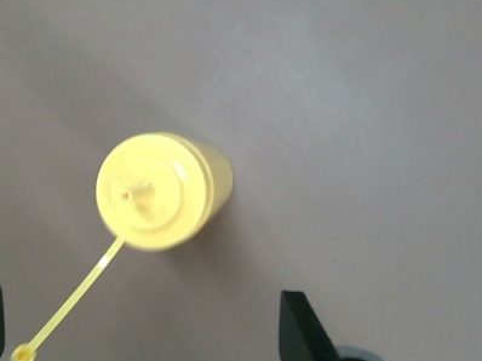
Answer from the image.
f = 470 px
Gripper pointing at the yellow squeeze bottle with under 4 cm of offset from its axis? yep
